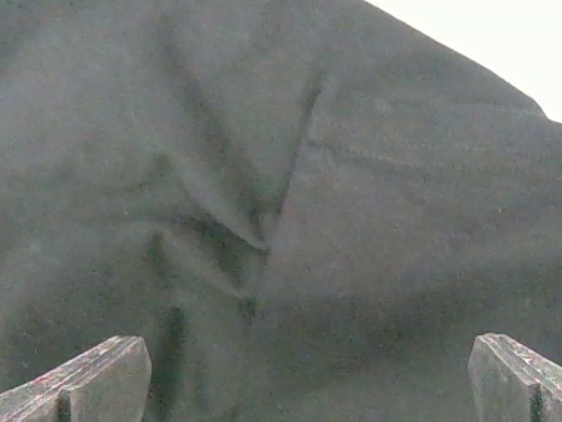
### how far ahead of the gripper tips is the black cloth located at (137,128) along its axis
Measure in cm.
10

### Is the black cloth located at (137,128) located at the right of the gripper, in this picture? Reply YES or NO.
NO

